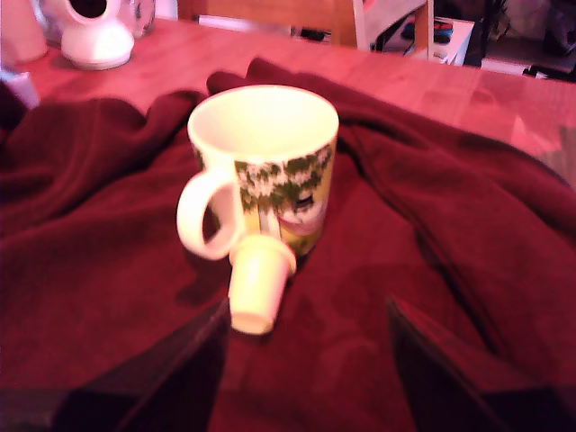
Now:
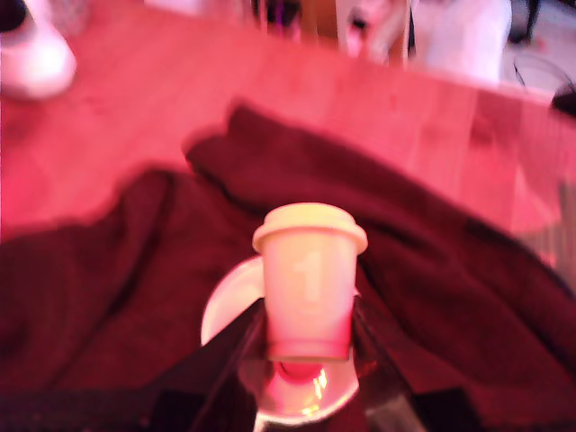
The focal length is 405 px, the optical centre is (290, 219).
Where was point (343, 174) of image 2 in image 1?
[344, 102]
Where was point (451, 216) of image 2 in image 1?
[445, 132]
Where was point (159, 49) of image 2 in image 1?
[203, 46]
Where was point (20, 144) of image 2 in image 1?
[77, 88]
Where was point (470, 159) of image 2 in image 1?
[470, 110]
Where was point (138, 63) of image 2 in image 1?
[183, 52]
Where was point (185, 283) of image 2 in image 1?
[190, 153]
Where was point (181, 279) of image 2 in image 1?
[186, 152]
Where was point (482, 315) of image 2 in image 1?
[468, 185]
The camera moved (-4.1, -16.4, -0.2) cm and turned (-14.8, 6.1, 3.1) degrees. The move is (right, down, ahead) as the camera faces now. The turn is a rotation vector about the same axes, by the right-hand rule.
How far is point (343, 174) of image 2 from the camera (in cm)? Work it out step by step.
Match in image 1: (344, 102)
Lens distortion: small
Without the rotation = (344, 102) rotated by (14.8, -6.1, -3.1) degrees = (294, -24)
Shift in y = -24 - 174 = -198 px
Pixels from centre = -24 - 219 = -243 px
Depth = (focal length * move down - pixels from centre * move ahead) / shift = (405 * (-16.4) - (-243) * (-0.2)) / (-198) = (-6642 - 48.6) / (-198) = -6690.6 / (-198) = 33.8 cm
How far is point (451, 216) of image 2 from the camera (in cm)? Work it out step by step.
Match in image 1: (445, 132)
Lens distortion: small
Without the rotation = (445, 132) rotated by (14.8, -6.1, -3.1) degrees = (401, 11)
Shift in y = 11 - 216 = -205 px
Pixels from centre = 11 - 219 = -208 px
Depth = (focal length * move down - pixels from centre * move ahead) / shift = (405 * (-16.4) - (-208) * (-0.2)) / (-205) = (-6642 - 41.6) / (-205) = -6683.6 / (-205) = 32.6 cm
